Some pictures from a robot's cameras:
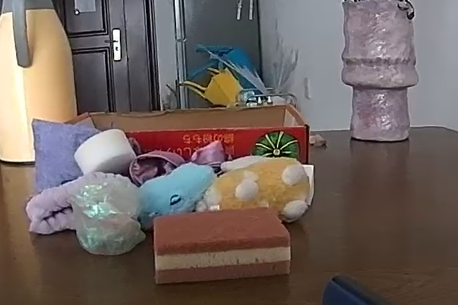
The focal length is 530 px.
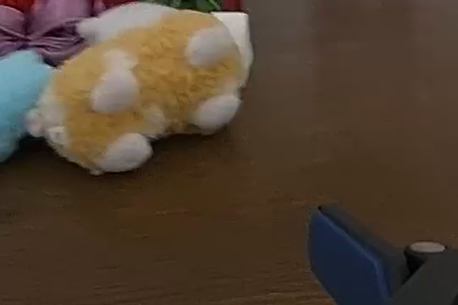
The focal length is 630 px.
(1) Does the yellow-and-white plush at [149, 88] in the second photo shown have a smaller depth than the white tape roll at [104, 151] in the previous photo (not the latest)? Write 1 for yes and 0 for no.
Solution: 1
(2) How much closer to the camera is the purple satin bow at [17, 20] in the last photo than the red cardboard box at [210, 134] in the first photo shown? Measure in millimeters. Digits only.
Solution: 210
